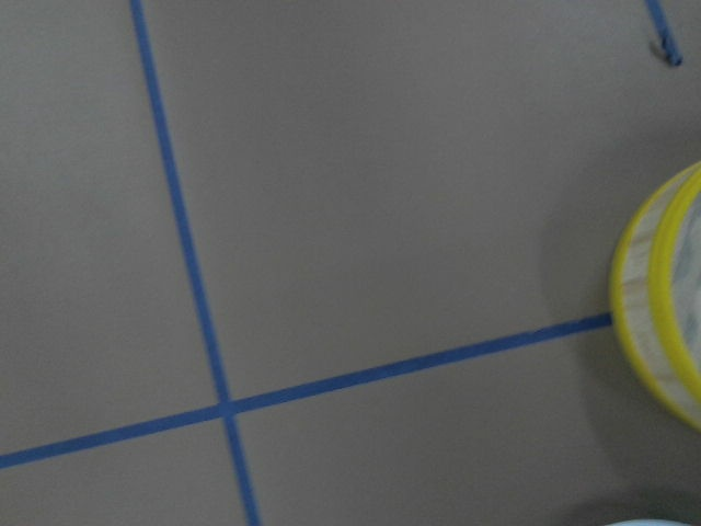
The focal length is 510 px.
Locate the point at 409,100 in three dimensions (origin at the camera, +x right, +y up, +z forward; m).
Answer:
(0.046, 0.130, 0.402)

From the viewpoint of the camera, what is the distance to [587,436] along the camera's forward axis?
35.9cm

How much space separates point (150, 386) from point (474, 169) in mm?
298

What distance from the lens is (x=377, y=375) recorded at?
37.6 cm

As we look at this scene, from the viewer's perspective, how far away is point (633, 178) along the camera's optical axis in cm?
37.9

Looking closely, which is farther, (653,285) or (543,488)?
(543,488)

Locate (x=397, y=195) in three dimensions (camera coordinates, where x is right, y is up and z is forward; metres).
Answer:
(0.036, 0.054, 0.392)

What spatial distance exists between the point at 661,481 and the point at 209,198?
1.274 feet

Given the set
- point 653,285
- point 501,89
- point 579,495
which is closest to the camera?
point 653,285

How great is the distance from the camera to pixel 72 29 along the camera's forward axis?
1.423 ft

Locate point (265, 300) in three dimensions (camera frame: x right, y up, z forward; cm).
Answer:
(-6.5, -2.7, 38.8)

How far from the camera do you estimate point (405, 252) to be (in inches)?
15.16

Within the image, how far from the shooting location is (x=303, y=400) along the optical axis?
0.378 meters

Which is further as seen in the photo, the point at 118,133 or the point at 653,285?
the point at 118,133

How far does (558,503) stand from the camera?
35.5cm

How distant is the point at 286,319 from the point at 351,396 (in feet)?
0.245

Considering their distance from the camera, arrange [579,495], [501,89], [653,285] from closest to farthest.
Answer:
1. [653,285]
2. [579,495]
3. [501,89]

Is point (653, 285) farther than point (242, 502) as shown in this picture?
No

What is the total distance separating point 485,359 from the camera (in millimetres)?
371

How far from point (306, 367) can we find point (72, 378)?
0.182 m

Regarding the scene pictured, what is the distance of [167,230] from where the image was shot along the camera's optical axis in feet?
1.316

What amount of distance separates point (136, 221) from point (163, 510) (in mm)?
220

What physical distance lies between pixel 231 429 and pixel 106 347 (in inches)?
4.59
